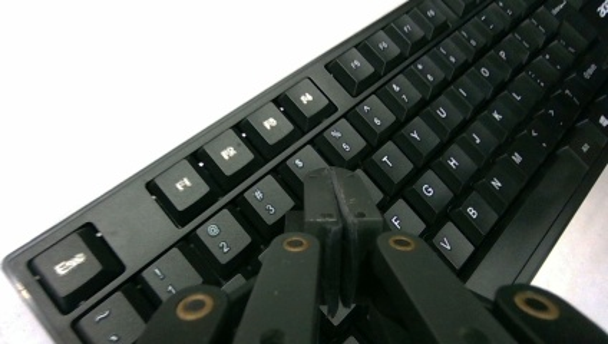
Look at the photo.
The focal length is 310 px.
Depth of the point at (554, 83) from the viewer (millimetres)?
Approximately 161 millimetres.
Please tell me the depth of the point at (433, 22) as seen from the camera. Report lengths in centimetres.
Somewhere near 15.3 centimetres.
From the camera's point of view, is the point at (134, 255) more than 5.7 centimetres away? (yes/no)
yes
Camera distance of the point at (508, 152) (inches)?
5.4 inches.
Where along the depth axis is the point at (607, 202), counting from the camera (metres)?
I'd estimate 0.166 metres.
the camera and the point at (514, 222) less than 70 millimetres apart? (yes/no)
no
